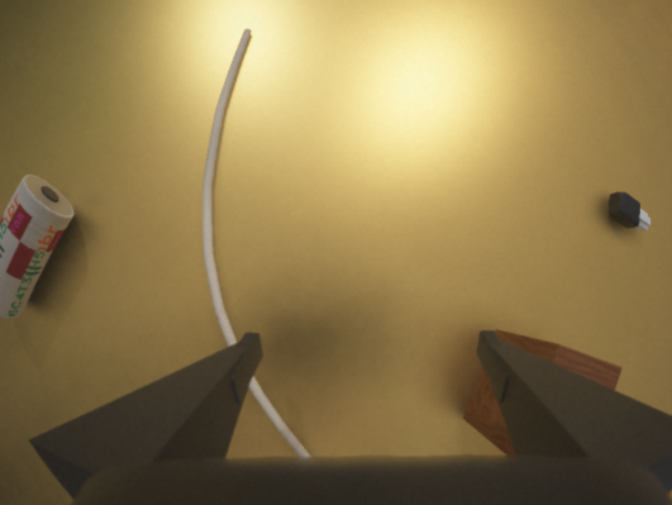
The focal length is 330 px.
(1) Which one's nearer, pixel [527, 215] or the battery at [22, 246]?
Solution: It looks like the battery at [22, 246] is nearer.
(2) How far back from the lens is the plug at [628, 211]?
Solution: About 13.9 cm from the camera.
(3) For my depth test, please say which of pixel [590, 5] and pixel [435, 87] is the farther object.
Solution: I think pixel [590, 5].
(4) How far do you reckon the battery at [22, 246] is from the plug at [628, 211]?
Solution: I get 31.3 cm.
